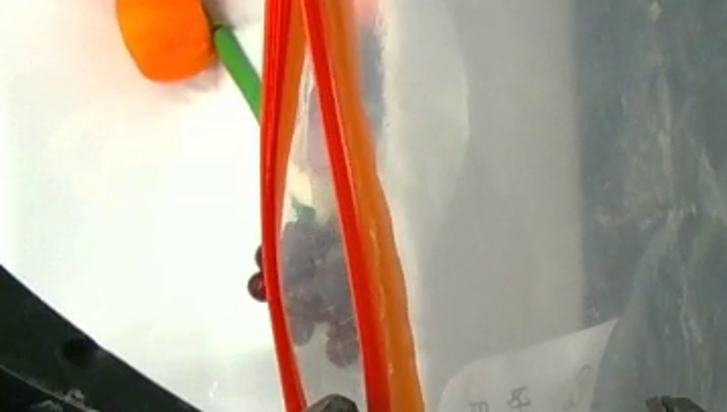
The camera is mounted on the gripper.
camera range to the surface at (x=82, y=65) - 683 mm
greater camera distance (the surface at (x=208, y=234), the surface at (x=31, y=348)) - the surface at (x=208, y=234)
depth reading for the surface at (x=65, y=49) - 677 mm
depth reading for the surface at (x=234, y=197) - 682 mm
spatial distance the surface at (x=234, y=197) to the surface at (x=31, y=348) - 491 mm
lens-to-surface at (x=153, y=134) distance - 705 mm
